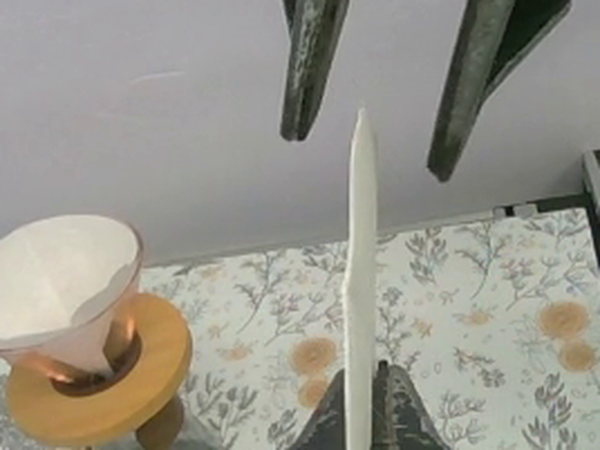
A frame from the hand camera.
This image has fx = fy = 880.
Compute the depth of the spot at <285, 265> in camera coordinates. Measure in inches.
32.0 in, roughly.
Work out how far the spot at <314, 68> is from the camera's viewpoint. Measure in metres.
It's roughly 0.169 m from the lens.
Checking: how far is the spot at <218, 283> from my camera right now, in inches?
Depth: 32.3 in.
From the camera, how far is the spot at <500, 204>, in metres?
Estimated at 0.865 m.
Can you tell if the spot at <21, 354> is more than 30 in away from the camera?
nope
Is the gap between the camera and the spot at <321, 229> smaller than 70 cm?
nope
